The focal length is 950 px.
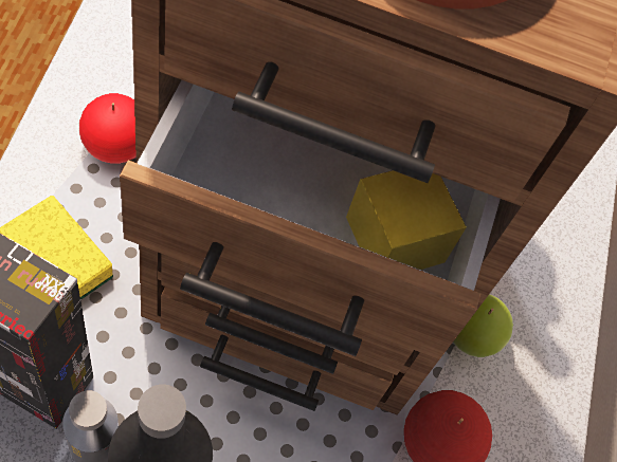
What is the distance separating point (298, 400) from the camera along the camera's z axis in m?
0.856

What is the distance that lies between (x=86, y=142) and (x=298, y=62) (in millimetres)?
514

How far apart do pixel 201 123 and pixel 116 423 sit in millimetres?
287

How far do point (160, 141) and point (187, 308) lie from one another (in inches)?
11.76

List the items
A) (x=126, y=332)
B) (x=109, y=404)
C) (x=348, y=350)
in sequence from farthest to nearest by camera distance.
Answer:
(x=126, y=332)
(x=109, y=404)
(x=348, y=350)

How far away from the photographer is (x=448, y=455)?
849mm

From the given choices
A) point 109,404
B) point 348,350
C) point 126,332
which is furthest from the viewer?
point 126,332

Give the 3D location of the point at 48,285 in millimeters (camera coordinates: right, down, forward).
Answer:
(-192, 41, 700)

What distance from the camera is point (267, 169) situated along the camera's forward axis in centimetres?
65.7

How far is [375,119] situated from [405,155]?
41mm

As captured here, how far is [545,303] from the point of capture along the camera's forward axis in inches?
39.82

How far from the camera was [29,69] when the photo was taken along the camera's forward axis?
203.4 centimetres

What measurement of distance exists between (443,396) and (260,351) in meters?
0.174

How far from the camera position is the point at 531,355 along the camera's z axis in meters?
0.981

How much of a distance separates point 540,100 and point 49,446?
0.585 m

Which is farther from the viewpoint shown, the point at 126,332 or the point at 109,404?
the point at 126,332

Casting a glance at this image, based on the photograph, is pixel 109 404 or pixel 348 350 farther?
pixel 109 404

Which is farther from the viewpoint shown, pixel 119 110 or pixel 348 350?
pixel 119 110

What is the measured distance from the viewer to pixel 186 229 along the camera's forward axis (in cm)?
57.7

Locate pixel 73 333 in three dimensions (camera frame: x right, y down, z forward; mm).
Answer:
(-191, 83, 770)

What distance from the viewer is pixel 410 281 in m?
0.542

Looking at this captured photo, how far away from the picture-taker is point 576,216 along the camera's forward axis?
106.9 centimetres

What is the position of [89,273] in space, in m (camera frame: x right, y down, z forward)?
(-0.213, 0.041, 0.920)
